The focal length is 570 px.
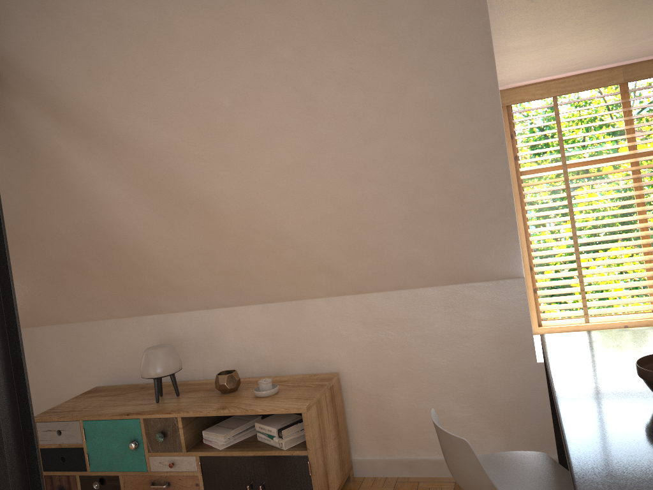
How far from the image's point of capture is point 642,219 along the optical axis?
3434 millimetres

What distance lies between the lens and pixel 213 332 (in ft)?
11.9

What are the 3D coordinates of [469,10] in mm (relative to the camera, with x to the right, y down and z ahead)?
(459, -674, 1812)

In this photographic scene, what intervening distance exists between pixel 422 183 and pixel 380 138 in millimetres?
330

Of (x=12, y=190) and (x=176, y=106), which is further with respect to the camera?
(x=12, y=190)

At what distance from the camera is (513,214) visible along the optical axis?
2.61 m

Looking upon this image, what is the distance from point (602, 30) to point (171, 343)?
3042 mm

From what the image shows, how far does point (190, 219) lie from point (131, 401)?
4.29 feet

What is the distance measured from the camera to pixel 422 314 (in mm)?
3206

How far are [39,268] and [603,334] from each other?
10.0 ft

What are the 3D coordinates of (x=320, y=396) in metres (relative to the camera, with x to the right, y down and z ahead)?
(-0.03, 0.94, 3.02)

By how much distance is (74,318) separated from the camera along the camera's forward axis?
3894mm

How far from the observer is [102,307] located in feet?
12.2

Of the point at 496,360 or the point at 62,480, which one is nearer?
the point at 496,360

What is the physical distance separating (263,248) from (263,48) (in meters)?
1.27

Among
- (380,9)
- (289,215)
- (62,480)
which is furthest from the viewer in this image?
(62,480)

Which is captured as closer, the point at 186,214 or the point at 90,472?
the point at 186,214

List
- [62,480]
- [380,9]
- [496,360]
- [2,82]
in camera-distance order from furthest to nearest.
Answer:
[62,480], [496,360], [2,82], [380,9]

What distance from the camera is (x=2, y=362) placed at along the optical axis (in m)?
2.05

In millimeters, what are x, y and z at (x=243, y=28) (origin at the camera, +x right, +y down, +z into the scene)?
(-285, -659, 1933)

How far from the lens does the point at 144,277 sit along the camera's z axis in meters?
3.37

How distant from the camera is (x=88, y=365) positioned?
12.9 feet

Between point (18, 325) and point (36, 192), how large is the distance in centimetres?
92
